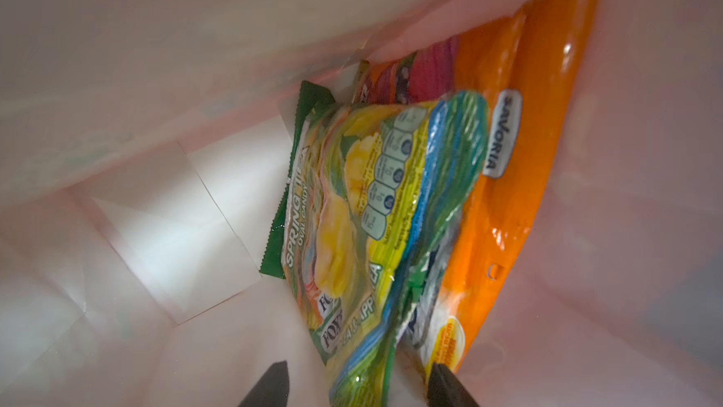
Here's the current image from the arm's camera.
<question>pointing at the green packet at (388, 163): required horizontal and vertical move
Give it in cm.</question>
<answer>Right 1.1 cm, then up 6.2 cm.</answer>
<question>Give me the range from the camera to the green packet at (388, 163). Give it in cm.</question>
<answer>8.8 cm.</answer>
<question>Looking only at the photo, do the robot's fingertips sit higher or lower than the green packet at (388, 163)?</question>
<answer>Lower.</answer>
